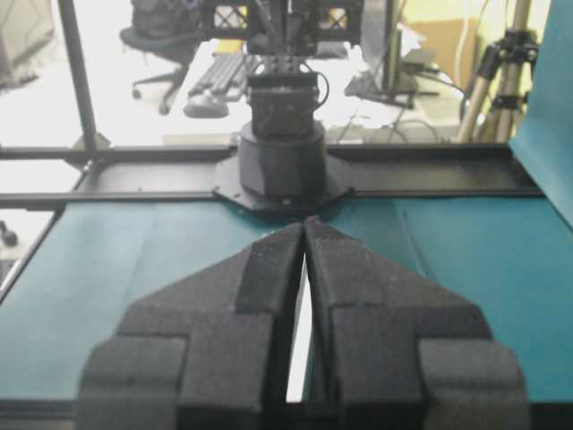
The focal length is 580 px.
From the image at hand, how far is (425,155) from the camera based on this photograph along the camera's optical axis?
3.063ft

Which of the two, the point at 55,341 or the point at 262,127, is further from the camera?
the point at 262,127

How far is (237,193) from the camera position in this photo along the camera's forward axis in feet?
2.65

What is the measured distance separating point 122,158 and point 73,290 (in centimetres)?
36.9

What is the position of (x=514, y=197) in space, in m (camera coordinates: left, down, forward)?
(-0.323, -0.036, 0.811)

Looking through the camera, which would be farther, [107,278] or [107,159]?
[107,159]

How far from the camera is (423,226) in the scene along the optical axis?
2.436ft

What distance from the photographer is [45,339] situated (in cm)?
55.9

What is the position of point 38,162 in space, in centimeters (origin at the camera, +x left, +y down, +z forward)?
(41.7, -10.4, 99.0)

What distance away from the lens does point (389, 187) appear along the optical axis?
2.748ft

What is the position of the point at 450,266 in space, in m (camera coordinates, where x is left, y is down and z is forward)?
(-0.192, 0.049, 0.664)

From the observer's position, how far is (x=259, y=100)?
0.76 m

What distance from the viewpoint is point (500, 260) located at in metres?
0.68

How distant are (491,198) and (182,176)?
0.45 meters

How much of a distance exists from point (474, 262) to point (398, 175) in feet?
0.79

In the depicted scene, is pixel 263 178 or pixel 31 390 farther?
pixel 263 178

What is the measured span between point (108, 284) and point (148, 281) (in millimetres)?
42

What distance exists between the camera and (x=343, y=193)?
80.6cm

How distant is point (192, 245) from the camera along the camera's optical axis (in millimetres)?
710

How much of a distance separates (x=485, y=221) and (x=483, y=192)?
7.6cm

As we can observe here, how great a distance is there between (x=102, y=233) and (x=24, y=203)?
177 mm
